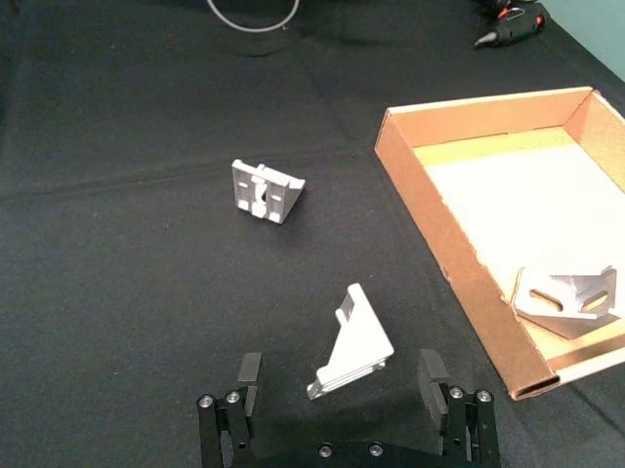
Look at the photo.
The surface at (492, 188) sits 300 millimeters from the camera.
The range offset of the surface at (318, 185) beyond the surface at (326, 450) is 177 millimeters.
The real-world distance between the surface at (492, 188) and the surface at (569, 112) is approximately 126 millimeters.
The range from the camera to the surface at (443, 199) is 236 millimeters.
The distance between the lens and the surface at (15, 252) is 221 millimeters.
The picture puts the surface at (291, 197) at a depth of 248 millimeters.
